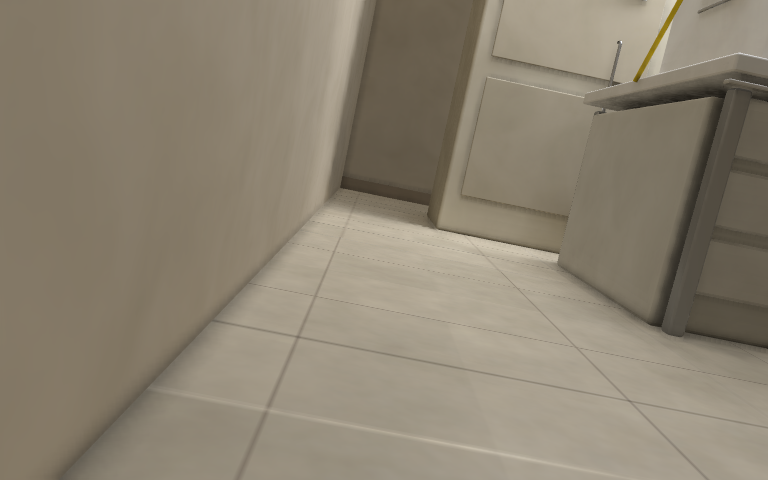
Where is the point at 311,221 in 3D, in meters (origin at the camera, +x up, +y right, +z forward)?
(0.076, -0.298, 2.541)

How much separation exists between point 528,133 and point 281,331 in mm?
2313

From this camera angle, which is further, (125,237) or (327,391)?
(327,391)

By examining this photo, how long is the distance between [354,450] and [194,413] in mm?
194

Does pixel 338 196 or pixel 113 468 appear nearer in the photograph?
pixel 113 468

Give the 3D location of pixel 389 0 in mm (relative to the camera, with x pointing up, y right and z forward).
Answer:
(1740, 40, 4483)

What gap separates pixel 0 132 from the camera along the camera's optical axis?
36.9cm

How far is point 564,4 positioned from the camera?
118.43 inches

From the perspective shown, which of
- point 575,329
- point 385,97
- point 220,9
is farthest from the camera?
point 385,97

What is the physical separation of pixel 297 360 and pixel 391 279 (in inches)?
30.49

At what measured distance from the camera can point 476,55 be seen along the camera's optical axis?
120.24 inches

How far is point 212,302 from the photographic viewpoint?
41.03 inches

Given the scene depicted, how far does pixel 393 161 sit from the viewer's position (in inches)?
183.23

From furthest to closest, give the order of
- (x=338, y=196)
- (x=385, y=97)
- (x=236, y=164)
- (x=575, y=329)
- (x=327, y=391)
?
(x=385, y=97)
(x=338, y=196)
(x=575, y=329)
(x=236, y=164)
(x=327, y=391)

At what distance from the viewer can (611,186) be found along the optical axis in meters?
2.292

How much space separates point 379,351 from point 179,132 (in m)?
0.552

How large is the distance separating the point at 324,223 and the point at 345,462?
6.268 feet

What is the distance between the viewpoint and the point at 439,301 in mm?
1571

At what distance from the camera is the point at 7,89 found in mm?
367

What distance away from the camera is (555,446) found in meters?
0.844

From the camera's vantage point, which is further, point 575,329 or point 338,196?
point 338,196

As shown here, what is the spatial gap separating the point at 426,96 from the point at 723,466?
12.961ft

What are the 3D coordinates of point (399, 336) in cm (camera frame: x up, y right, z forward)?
(-18.8, 3.0, 120.1)
